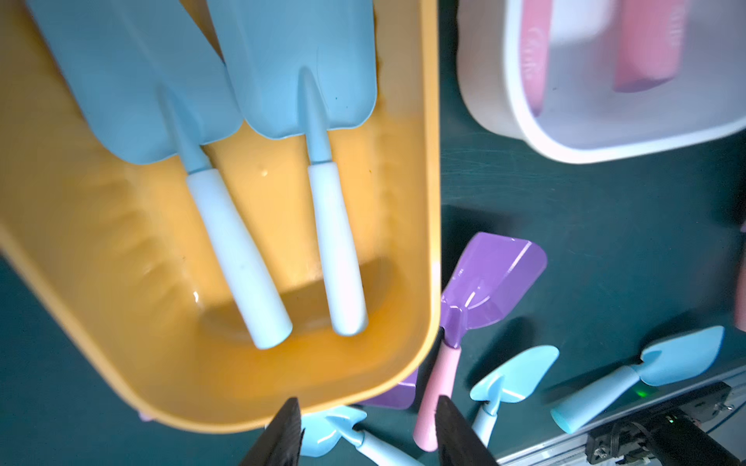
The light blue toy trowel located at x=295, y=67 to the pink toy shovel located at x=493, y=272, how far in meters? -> 0.185
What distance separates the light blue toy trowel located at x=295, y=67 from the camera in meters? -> 0.137
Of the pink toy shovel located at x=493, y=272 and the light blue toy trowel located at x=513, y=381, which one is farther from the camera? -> light blue toy trowel
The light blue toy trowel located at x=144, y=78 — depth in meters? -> 0.126
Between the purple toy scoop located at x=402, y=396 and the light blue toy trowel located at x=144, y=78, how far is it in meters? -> 0.270
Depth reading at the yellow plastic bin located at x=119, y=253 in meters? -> 0.134
